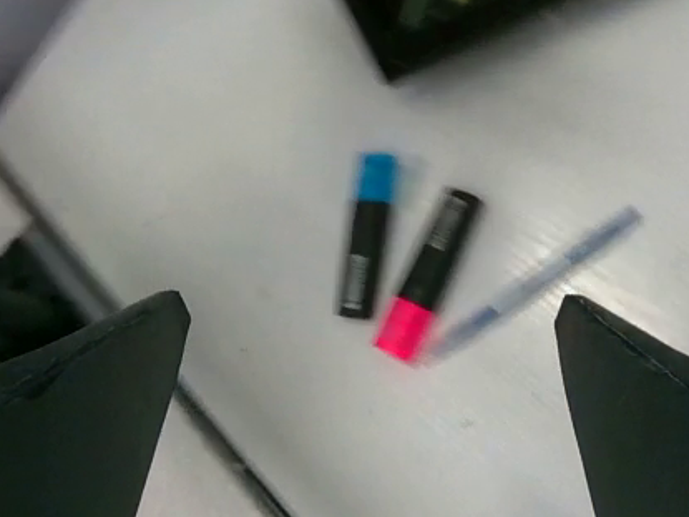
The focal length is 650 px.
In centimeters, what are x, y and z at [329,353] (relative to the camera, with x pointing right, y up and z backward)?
(-0.9, -5.8, -40.9)

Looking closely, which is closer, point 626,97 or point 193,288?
point 626,97

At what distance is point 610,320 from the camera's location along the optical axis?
11.9 centimetres

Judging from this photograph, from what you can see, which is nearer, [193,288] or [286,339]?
[286,339]

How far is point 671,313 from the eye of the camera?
0.32m

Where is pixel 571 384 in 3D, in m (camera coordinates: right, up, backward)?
(0.048, -0.026, -0.134)

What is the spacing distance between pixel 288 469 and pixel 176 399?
0.10m

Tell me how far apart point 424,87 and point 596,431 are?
13.34 inches

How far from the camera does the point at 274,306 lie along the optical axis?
0.44 m

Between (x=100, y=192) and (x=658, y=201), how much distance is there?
43.2 centimetres

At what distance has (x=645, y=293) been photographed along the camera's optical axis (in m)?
0.33

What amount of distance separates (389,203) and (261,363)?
133 mm

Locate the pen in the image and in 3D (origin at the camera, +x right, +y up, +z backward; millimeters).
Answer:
[545, 276], at (111, -10, -353)

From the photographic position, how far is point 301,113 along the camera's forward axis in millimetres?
469

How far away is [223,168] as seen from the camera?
49.4 cm

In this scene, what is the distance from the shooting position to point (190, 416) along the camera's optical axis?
445 millimetres

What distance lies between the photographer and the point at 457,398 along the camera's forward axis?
362 millimetres

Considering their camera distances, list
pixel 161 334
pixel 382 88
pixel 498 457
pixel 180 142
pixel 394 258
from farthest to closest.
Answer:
pixel 180 142
pixel 382 88
pixel 394 258
pixel 498 457
pixel 161 334
